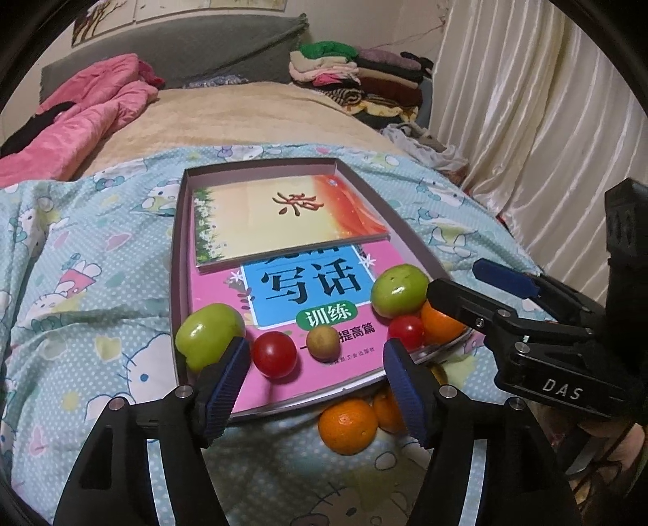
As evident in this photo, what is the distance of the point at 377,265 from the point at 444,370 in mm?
120

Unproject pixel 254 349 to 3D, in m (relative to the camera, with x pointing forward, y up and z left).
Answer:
(0.149, -0.045, 0.041)

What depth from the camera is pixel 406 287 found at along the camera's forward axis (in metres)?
0.182

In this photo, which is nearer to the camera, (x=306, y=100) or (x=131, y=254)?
(x=131, y=254)

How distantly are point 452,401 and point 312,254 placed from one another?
0.190 m

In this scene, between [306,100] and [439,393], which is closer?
[439,393]

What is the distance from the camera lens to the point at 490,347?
9.3cm

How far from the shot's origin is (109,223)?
0.214 m

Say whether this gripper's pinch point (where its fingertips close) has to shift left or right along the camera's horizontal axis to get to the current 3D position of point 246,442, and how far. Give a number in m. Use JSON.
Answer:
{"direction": "left", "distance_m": 0.042}

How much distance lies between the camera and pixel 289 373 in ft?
0.525

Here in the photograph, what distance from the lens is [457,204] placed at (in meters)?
0.390

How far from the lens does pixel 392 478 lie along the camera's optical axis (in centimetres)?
12.4

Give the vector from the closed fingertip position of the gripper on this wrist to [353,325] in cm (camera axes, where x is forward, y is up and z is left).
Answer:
(6.3, -0.3, -2.7)

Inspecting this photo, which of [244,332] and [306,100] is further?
[306,100]

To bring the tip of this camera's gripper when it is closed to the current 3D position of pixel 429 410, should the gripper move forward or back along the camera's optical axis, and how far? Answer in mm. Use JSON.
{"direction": "back", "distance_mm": 64}

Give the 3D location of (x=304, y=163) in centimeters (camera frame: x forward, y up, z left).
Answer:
(33.5, 16.4, 2.1)

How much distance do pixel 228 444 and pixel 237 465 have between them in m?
0.015

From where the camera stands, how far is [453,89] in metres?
1.149

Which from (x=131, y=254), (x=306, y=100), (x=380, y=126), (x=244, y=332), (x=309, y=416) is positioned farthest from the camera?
(x=380, y=126)

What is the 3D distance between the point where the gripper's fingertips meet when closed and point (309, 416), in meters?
0.047

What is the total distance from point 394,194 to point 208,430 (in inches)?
14.78

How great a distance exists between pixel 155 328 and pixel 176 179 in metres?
0.247

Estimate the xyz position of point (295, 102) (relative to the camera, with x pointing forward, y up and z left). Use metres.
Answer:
(0.779, 0.665, 0.088)

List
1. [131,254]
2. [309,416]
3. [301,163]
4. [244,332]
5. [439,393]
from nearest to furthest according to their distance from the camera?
[439,393]
[309,416]
[244,332]
[131,254]
[301,163]

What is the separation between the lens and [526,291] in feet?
0.459

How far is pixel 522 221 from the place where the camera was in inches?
41.31

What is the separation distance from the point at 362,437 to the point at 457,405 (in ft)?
0.276
